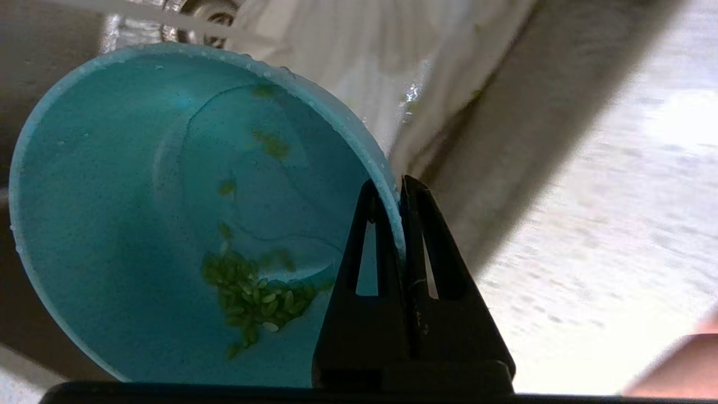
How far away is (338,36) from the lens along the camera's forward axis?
342 mm

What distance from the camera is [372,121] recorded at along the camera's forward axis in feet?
1.191

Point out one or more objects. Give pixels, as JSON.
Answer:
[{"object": "teal-blue bowl", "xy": [139, 224]}]

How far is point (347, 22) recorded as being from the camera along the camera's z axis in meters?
0.337

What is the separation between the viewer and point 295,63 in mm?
353

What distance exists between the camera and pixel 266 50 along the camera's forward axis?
1.152 ft
